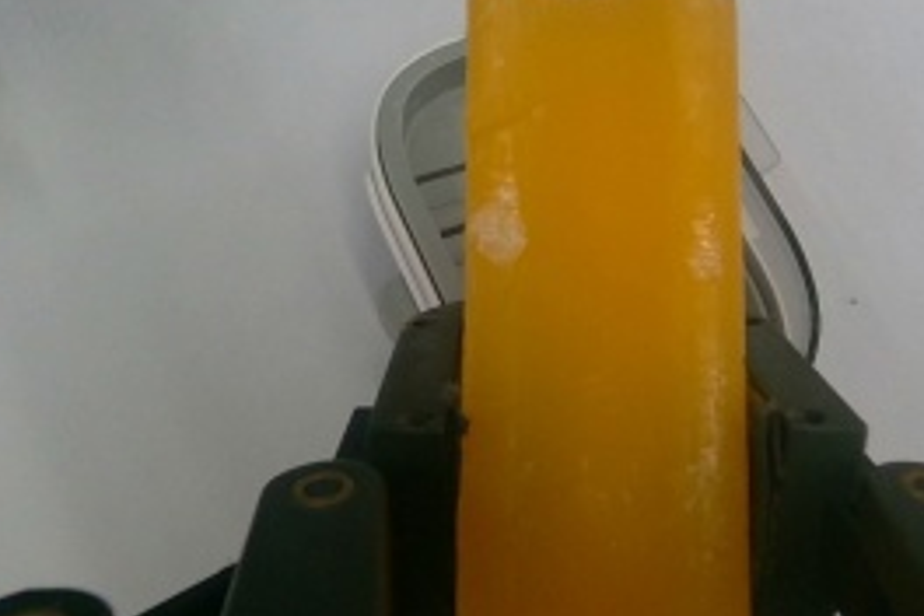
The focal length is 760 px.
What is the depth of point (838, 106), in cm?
25.2
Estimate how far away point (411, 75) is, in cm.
19.6
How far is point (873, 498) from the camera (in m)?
0.070
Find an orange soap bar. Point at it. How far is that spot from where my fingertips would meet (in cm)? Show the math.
Where the fingertips would meet: at (576, 365), depth ≈ 11.2 cm
Orange soap bar: at (603, 540), depth ≈ 7.7 cm
Forward = object depth − fingertip depth = 7.7 − 11.2 = -3.5 cm
Right of the fingertips ≈ 0.0 cm
Down from the fingertips ≈ 1.6 cm
Distance = √(forward² + right² + down²) = √((-3.5)² + 0.0² + 1.6²) = 3.8 cm
